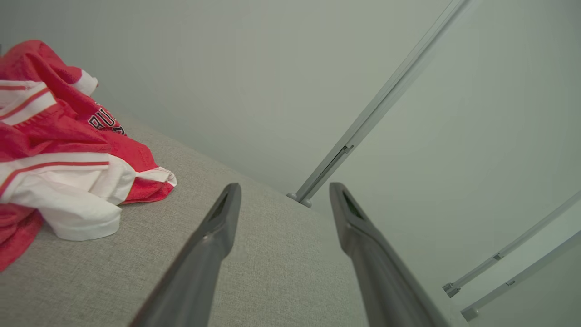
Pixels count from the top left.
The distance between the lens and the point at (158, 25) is 52 cm.
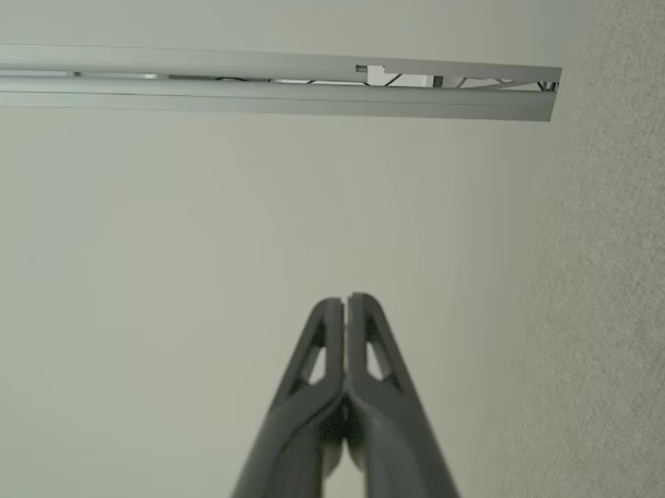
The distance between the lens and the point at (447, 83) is 63 cm.
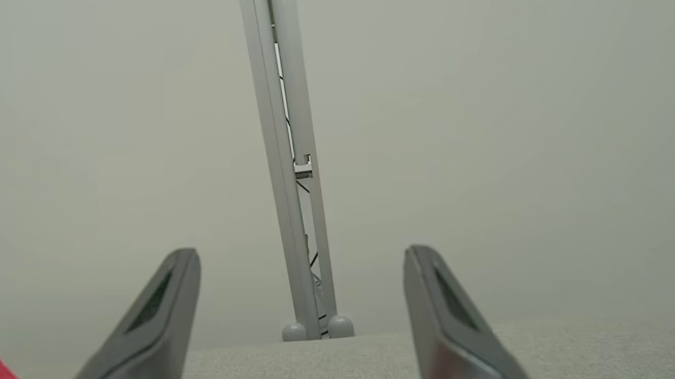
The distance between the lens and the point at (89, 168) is 69 cm.
